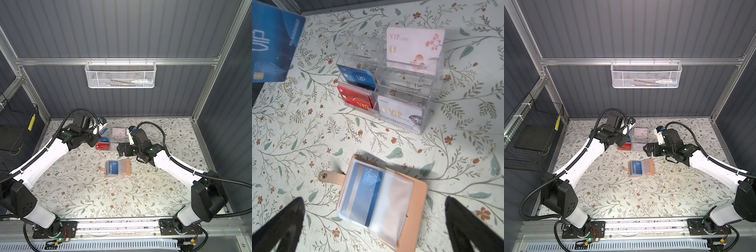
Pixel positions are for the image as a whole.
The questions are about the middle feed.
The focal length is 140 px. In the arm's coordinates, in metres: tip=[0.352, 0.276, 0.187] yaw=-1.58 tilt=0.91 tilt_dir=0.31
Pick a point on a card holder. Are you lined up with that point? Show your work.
Card holder: pixel (418, 191)
Spot straight below the gripper: (409, 193)
Offset right in the image ~ 0.015 m
Offset up in the image ~ 0.002 m
Image right, in the arm's axes = (cos(yaw), sin(yaw)) = (cos(-1.58), sin(-1.58)) = (-0.009, -1.000)
Image up, in the arm's axes = (-sin(yaw), cos(yaw)) = (1.000, -0.009)
Move = offset right * image right + offset up * image up = 0.015 * (-0.009, -1.000) + 0.002 * (1.000, -0.009) = (0.002, -0.015) m
New position = tip + move = (0.352, 0.276) + (0.002, -0.015) = (0.354, 0.261) m
Distance to move = sqrt(0.002**2 + (-0.015)**2) = 0.015 m
Lined up (within 0.02 m)? 0.015 < 0.02, so yes
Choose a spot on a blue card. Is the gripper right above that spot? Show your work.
Blue card: pixel (260, 44)
Spot straight below the gripper: (409, 193)
Offset right in the image ~ -0.084 m
Offset up in the image ~ 0.116 m
Image right, in the arm's axes = (cos(yaw), sin(yaw)) = (cos(-1.58), sin(-1.58)) = (-0.009, -1.000)
Image up, in the arm's axes = (-sin(yaw), cos(yaw)) = (1.000, -0.009)
Move = offset right * image right + offset up * image up = -0.084 * (-0.009, -1.000) + 0.116 * (1.000, -0.009) = (0.117, 0.083) m
New position = tip + move = (0.352, 0.276) + (0.117, 0.083) = (0.469, 0.359) m
Distance to move = sqrt(0.117**2 + 0.083**2) = 0.143 m
Lined up (within 0.02 m)? 0.143 >= 0.02, so no
